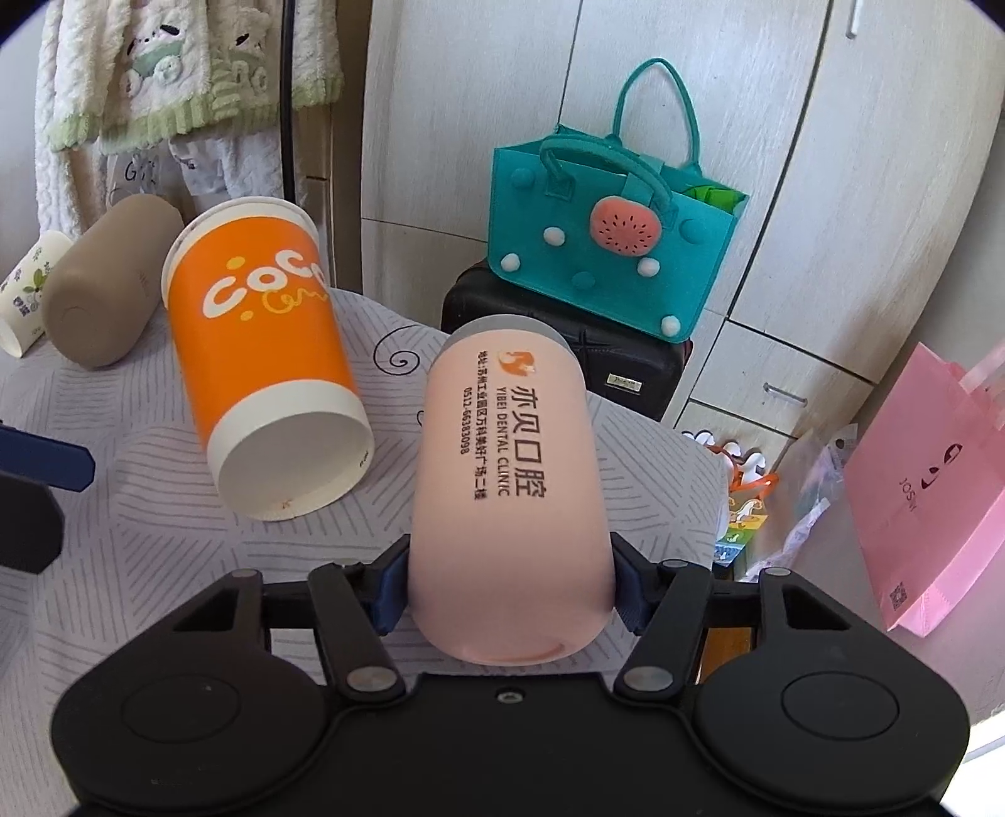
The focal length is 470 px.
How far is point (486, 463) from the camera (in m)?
0.115
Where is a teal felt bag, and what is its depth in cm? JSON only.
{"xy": [616, 239], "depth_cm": 48.0}
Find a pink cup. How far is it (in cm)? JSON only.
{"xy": [509, 503], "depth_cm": 10.7}
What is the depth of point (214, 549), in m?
0.148
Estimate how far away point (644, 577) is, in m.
0.100
